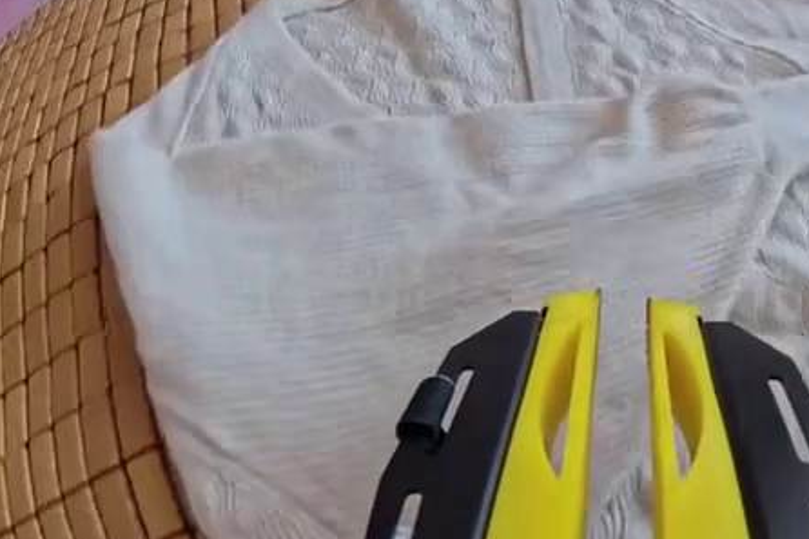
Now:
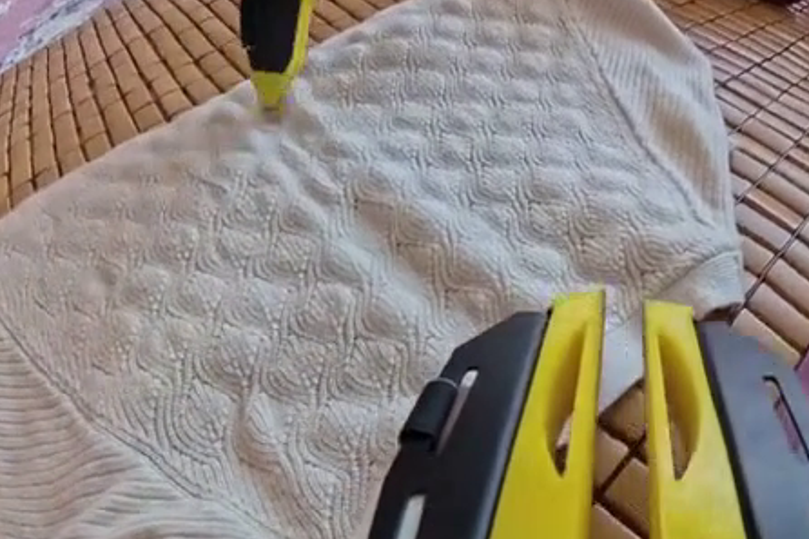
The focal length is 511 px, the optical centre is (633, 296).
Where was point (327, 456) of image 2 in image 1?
out of view
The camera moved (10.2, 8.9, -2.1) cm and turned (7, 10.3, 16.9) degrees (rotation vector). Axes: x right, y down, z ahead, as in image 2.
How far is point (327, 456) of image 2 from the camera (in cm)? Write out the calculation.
In image 1: out of view, so can't triangulate
Depth by eye ≈ 14.8 cm
